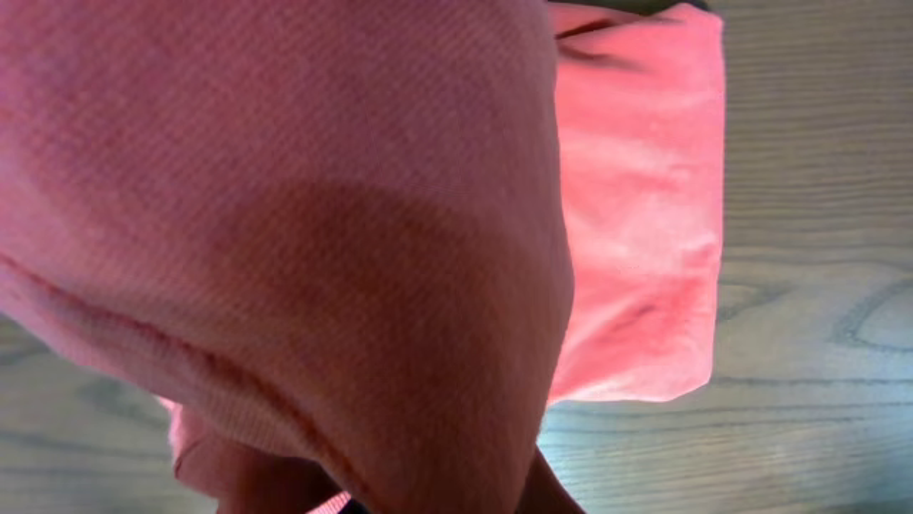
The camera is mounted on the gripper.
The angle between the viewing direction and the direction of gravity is 15°.
